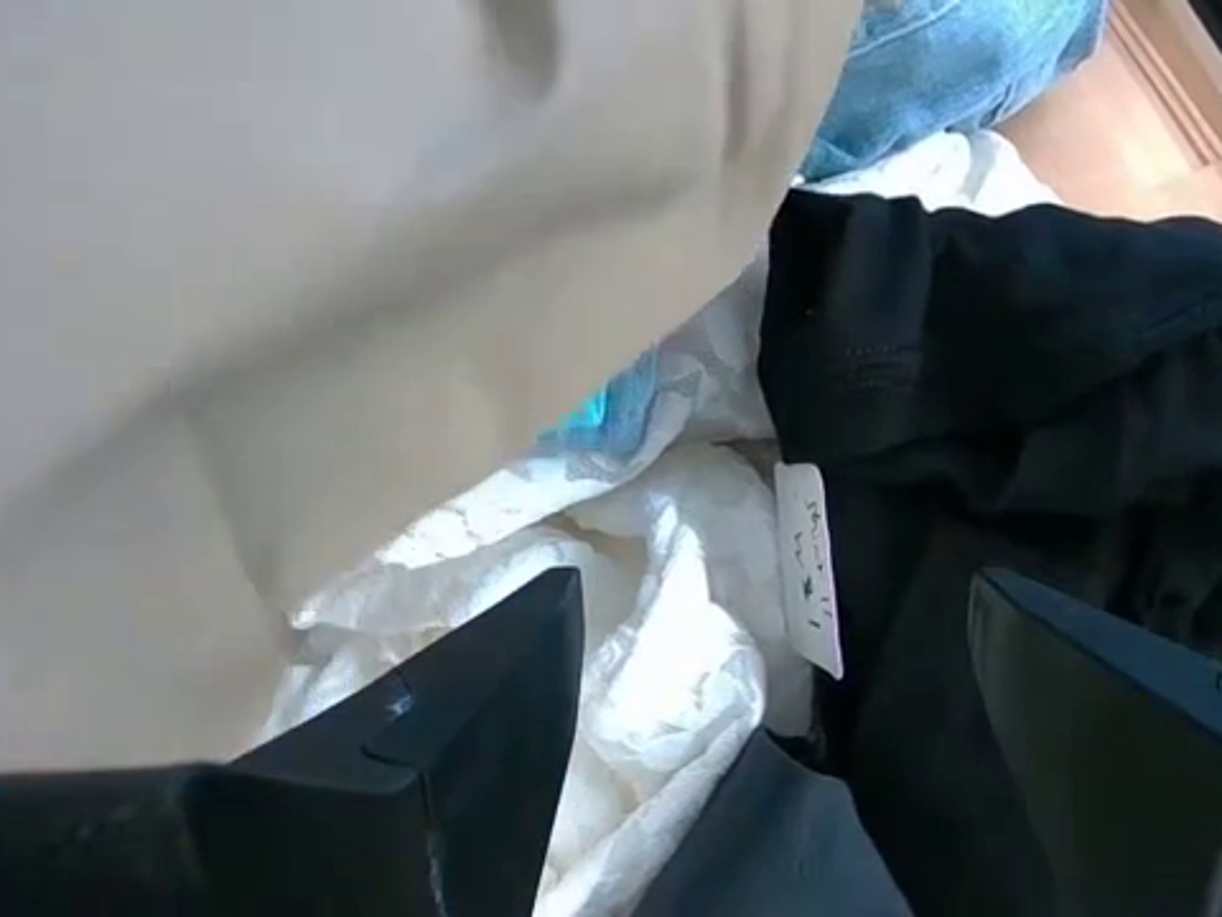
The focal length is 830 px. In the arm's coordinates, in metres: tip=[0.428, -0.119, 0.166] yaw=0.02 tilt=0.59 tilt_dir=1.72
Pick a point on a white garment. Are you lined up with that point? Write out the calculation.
White garment: at (658, 520)
Going straight down, the gripper lands at: (794, 622)
Offset right in the picture ~ -0.034 m
Offset up in the picture ~ 0.026 m
Picture right, in the arm's axes = (cos(yaw), sin(yaw)) = (cos(0.02), sin(0.02)) = (1.000, 0.020)
Picture up, in the arm's axes = (-sin(yaw), cos(yaw)) = (-0.020, 1.000)
Move = offset right * picture right + offset up * picture up = -0.034 * (1.000, 0.020) + 0.026 * (-0.020, 1.000) = (-0.035, 0.025) m
Goal = tip + move = (0.428, -0.119) + (-0.035, 0.025) = (0.393, -0.094) m
Length of the move = sqrt((-0.035)**2 + 0.025**2) = 0.043 m
Lined up (within 0.02 m)? 0.043 >= 0.02, so no
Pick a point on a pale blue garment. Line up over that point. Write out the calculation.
Pale blue garment: at (950, 59)
Going straight down, the gripper lands at: (794, 622)
Offset right in the picture ~ 0.043 m
Offset up in the picture ~ 0.142 m
Picture right, in the arm's axes = (cos(yaw), sin(yaw)) = (cos(0.02), sin(0.02)) = (1.000, 0.020)
Picture up, in the arm's axes = (-sin(yaw), cos(yaw)) = (-0.020, 1.000)
Move = offset right * picture right + offset up * picture up = 0.043 * (1.000, 0.020) + 0.142 * (-0.020, 1.000) = (0.040, 0.143) m
Goal = tip + move = (0.428, -0.119) + (0.040, 0.143) = (0.468, 0.024) m
Length of the move = sqrt(0.040**2 + 0.143**2) = 0.148 m
Lined up before moving (within 0.02 m)? 0.148 >= 0.02, so no
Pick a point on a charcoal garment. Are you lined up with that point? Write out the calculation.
Charcoal garment: at (1088, 403)
Going straight down, the gripper lands at: (794, 622)
Offset right in the picture ~ 0.067 m
Offset up in the picture ~ 0.048 m
Picture right, in the arm's axes = (cos(yaw), sin(yaw)) = (cos(0.02), sin(0.02)) = (1.000, 0.020)
Picture up, in the arm's axes = (-sin(yaw), cos(yaw)) = (-0.020, 1.000)
Move = offset right * picture right + offset up * picture up = 0.067 * (1.000, 0.020) + 0.048 * (-0.020, 1.000) = (0.066, 0.049) m
Goal = tip + move = (0.428, -0.119) + (0.066, 0.049) = (0.494, -0.070) m
Length of the move = sqrt(0.066**2 + 0.049**2) = 0.082 m
Lined up (within 0.02 m)? 0.082 >= 0.02, so no
